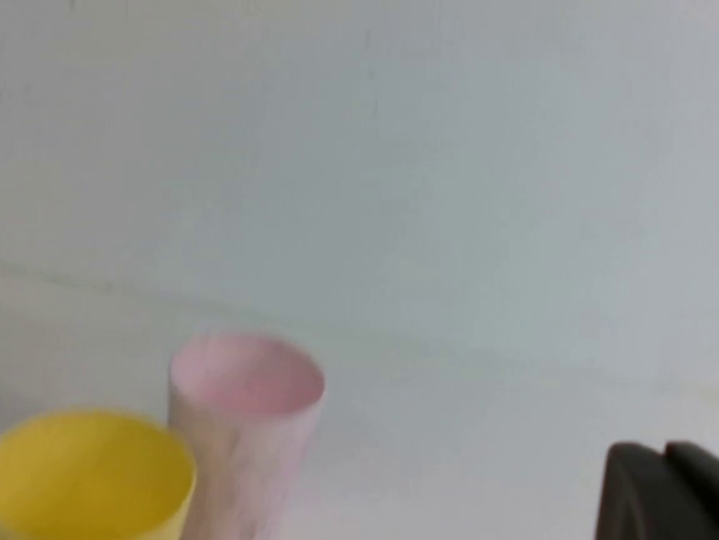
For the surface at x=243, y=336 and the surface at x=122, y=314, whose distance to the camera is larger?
The surface at x=122, y=314.

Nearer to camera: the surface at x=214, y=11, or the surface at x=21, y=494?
The surface at x=21, y=494.

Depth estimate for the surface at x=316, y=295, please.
0.619 meters.

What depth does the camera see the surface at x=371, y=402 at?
0.527 meters.

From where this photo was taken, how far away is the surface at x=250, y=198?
0.590 meters.

